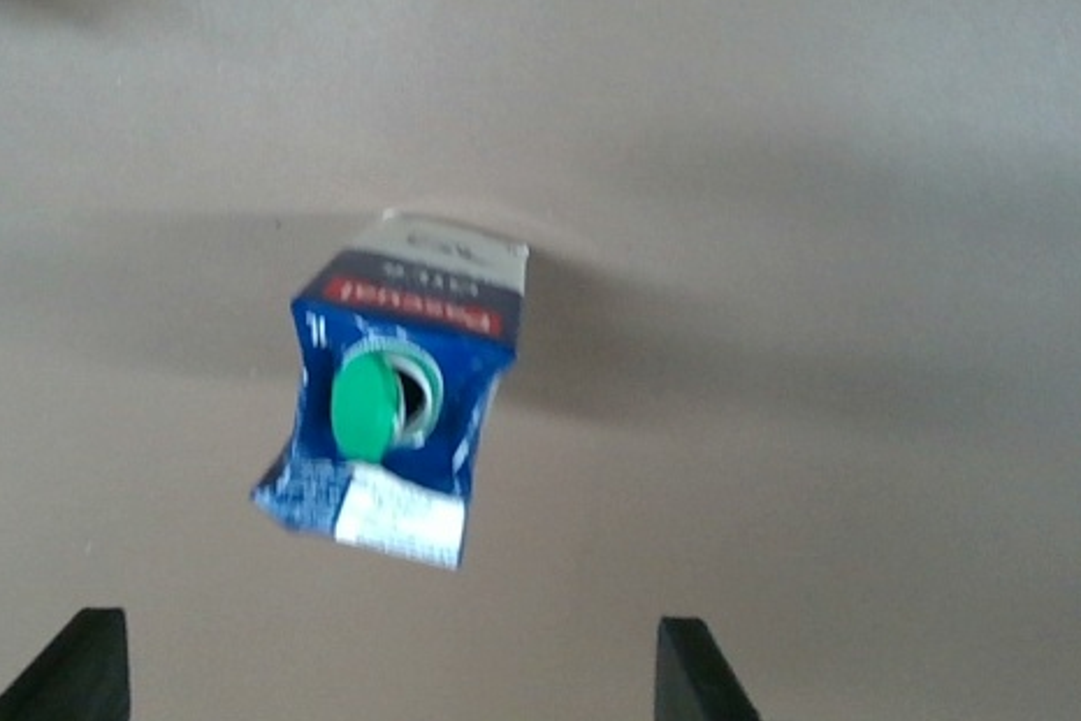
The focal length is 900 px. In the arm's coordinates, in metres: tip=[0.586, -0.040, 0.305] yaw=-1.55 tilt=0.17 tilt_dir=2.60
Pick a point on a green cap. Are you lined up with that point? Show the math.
Green cap: at (367, 390)
Going straight down, the gripper lands at: (450, 443)
Offset right in the image ≈ -0.024 m
Offset up in the image ≈ 0.018 m
Image right, in the arm's axes = (cos(yaw), sin(yaw)) = (cos(-1.55), sin(-1.55)) = (0.021, -1.000)
Image up, in the arm's axes = (-sin(yaw), cos(yaw)) = (1.000, 0.021)
Move = offset right * image right + offset up * image up = -0.024 * (0.021, -1.000) + 0.018 * (1.000, 0.021) = (0.017, 0.024) m
Target = tip + move = (0.586, -0.040) + (0.017, 0.024) = (0.603, -0.016) m
Distance to move = sqrt(0.017^2 + 0.024^2) = 0.029 m
Lined up (within 0.02 m)? 0.029 >= 0.02, so no
